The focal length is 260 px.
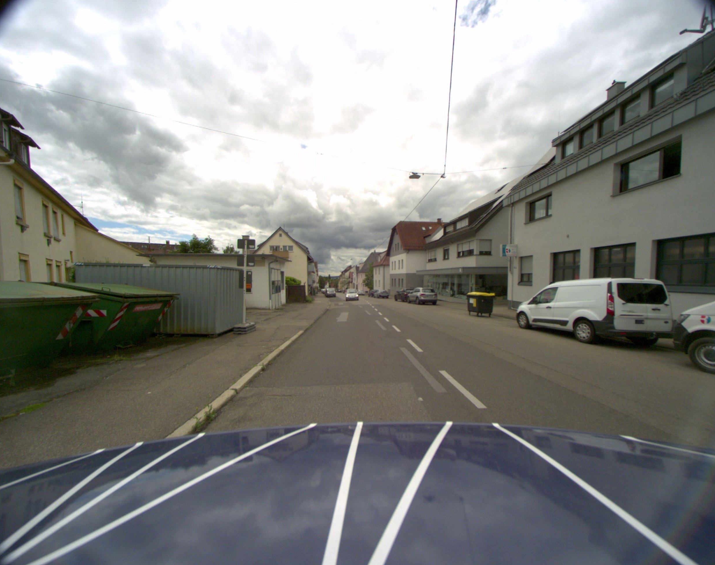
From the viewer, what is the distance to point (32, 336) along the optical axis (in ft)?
14.0

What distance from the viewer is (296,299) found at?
1133 inches

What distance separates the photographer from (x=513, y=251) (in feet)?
55.5

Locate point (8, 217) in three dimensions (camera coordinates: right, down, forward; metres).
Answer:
(-13.43, -2.49, 10.43)

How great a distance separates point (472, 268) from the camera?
76.4 ft

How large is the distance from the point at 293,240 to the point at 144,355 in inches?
1892

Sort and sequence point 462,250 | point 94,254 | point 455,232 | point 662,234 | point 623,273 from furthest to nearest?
point 455,232 → point 462,250 → point 94,254 → point 623,273 → point 662,234

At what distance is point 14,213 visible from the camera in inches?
428

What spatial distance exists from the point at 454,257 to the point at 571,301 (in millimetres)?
20783

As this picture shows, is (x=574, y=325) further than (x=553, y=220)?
No

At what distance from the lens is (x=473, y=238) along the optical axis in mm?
24047

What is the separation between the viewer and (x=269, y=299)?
1983 centimetres

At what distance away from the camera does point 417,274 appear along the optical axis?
36052 millimetres

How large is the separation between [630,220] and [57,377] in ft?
56.0

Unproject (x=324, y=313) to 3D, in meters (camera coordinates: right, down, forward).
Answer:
(-2.26, 2.12, 18.03)

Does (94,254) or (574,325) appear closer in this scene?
(574,325)

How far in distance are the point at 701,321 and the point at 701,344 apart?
522mm

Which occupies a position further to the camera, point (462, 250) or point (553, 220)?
point (462, 250)

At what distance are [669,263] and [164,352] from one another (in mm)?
15987

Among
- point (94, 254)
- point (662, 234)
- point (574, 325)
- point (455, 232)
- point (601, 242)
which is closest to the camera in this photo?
point (574, 325)

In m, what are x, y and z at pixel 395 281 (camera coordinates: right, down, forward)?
(7.16, -0.05, 49.55)

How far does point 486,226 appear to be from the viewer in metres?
23.6

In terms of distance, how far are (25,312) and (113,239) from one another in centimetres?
2211
